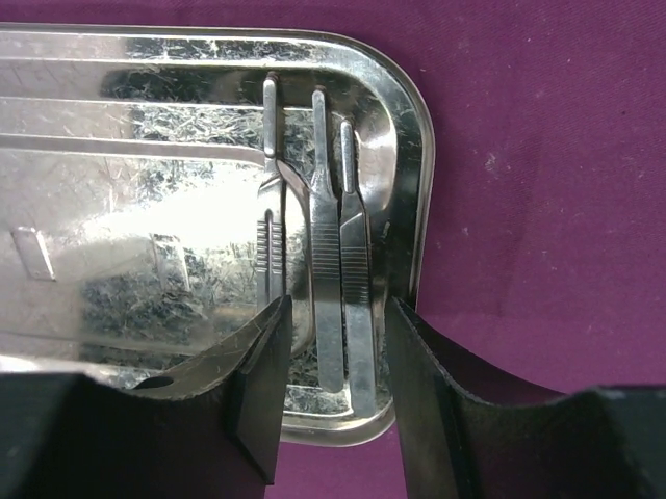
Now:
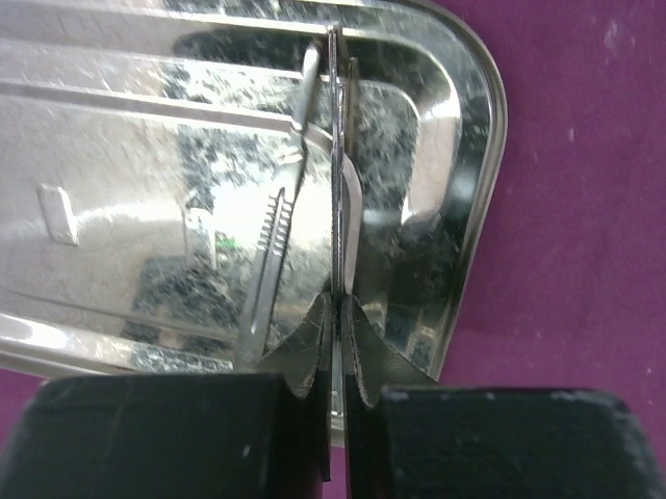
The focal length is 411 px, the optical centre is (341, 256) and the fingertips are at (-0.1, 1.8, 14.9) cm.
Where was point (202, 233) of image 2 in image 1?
[172, 258]
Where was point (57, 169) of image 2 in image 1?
[28, 211]
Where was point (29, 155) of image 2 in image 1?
[1, 200]
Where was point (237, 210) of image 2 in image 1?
[203, 234]
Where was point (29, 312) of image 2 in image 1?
[15, 348]
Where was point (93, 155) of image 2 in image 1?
[61, 194]
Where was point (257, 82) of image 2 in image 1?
[207, 116]
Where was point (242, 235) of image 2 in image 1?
[211, 257]
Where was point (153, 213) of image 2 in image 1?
[124, 244]
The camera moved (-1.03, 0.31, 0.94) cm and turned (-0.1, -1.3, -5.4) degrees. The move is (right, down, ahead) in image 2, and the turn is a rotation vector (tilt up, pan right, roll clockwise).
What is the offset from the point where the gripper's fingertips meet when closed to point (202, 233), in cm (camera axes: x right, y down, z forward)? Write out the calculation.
Same point in image 1: (172, 258)
Lens distortion: small
Corrected for the turn = (172, 258) rotated by (0.1, 1.3, 5.4) degrees = (183, 242)
Disparity in x = 183 - 202 = -19 px
Pixels from centre = 183 - 341 = -158 px
Depth = (focal length * move right - pixels from centre * move ahead) / disparity = (411 * (-1.03) - (-158) * 0.94) / (-19) = (-423.33 - (-148.52)) / (-19) = -274.81 / (-19) = 14.5 cm
Right of the camera = (x - centre x) * depth / focal length = (202 - 341) * 14.5 / 411 = -4.9 cm
Down from the camera = (y - centre y) * depth / focal length = (233 - 256) * 14.5 / 411 = -0.8 cm
Offset = (right, down, depth) - fingertips = (-4.9, -0.8, 14.5) - (-0.1, 1.8, 14.9) = (-4.8, -2.6, -0.4) cm
If I closed now, would that point be between the fingertips? no
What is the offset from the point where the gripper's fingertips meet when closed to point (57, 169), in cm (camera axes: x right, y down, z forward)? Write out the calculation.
Same point in image 1: (28, 211)
Lens distortion: small
Corrected for the turn = (28, 211) rotated by (0.1, 1.3, 5.4) degrees = (48, 183)
Disparity in y = 183 - 169 = 14 px
Pixels from centre = 183 - 256 = -73 px
Depth = (focal length * move down - pixels from centre * move ahead) / disparity = (411 * 0.31 - (-73) * 0.94) / 14 = (127.41 - (-68.62)) / 14 = 196.03 / 14 = 14.0 cm
Right of the camera = (x - centre x) * depth / focal length = (57 - 341) * 14.0 / 411 = -9.7 cm
Down from the camera = (y - centre y) * depth / focal length = (169 - 256) * 14.0 / 411 = -3.0 cm
Offset = (right, down, depth) - fingertips = (-9.7, -3.0, 14.0) - (-0.1, 1.8, 14.9) = (-9.6, -4.8, -0.9) cm
If I closed now, would that point be between the fingertips? no
